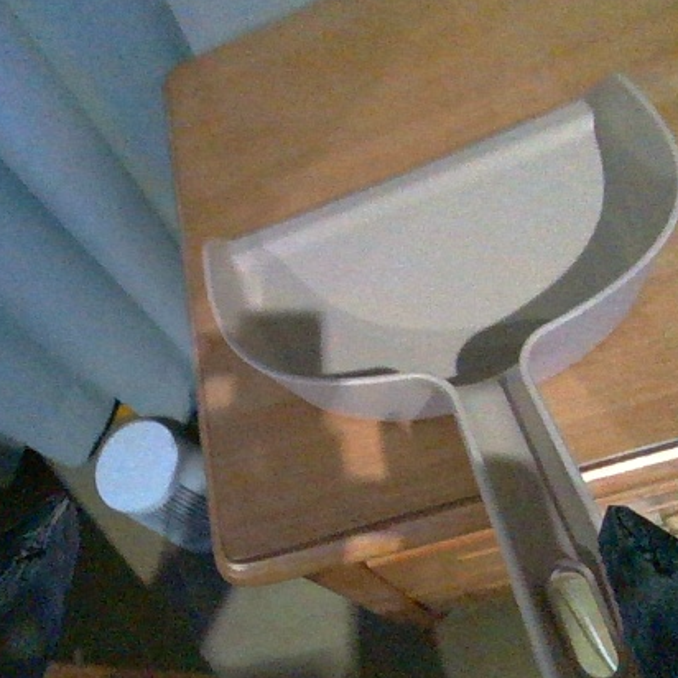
Operator: If the screen darkens row by row starting at the bottom, which of the dustpan handle @ x=534, y=491 or the beige plastic dustpan @ x=446, y=287 goes dark first?
1: the beige plastic dustpan
2: the dustpan handle
Robot: 2: the dustpan handle
Operator: Which has less clearance from the photo's bottom edge, the dustpan handle @ x=534, y=491 or the beige plastic dustpan @ x=446, y=287?
1: the beige plastic dustpan
2: the dustpan handle
Robot: 2: the dustpan handle
Operator: Ignoring the half of the frame that the beige plastic dustpan @ x=446, y=287 is in, which half remains to look at, right or left?
1: right
2: left
Robot: 2: left
Operator: With only the camera's flash lighting them and equally reflective surfaces, which should I tell someone will look brighter, the dustpan handle @ x=534, y=491 or the beige plastic dustpan @ x=446, y=287?
1: the beige plastic dustpan
2: the dustpan handle
Robot: 2: the dustpan handle
